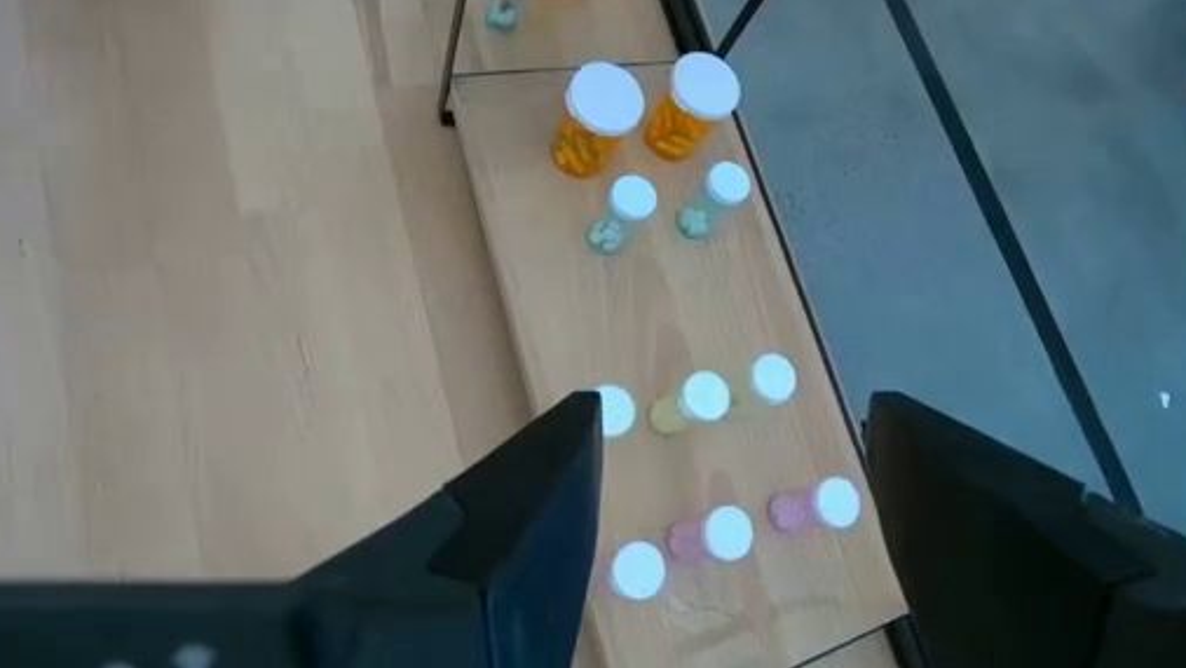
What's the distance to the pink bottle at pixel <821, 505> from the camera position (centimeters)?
40.3 centimeters
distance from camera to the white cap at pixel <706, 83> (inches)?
18.5 inches
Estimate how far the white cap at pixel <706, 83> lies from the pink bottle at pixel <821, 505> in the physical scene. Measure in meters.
0.259 meters
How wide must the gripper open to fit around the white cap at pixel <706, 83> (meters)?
0.044 meters
